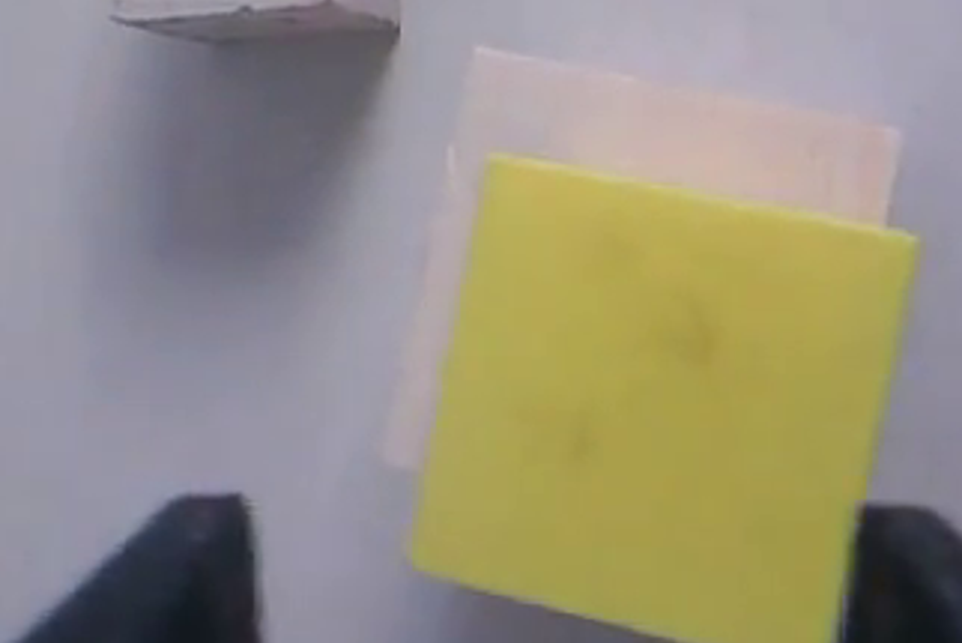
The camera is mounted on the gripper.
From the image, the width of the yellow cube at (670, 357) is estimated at 5.8 centimeters.
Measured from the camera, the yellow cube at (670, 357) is 19.5 centimeters away.
